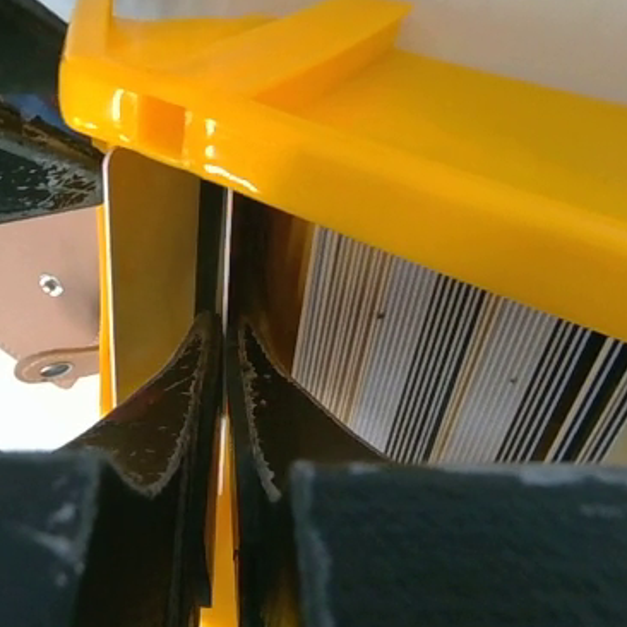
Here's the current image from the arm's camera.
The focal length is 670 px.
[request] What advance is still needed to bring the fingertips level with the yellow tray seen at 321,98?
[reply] 0.3in
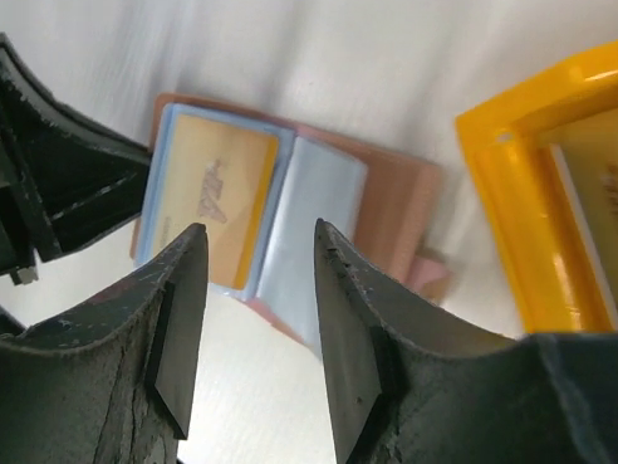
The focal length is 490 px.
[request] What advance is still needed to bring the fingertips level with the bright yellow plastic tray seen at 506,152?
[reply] 1.4in
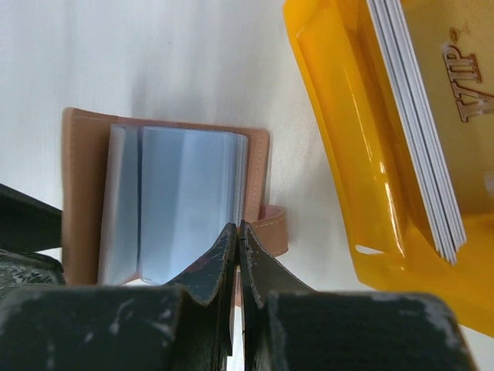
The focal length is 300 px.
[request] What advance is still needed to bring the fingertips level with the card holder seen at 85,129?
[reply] 1.4in
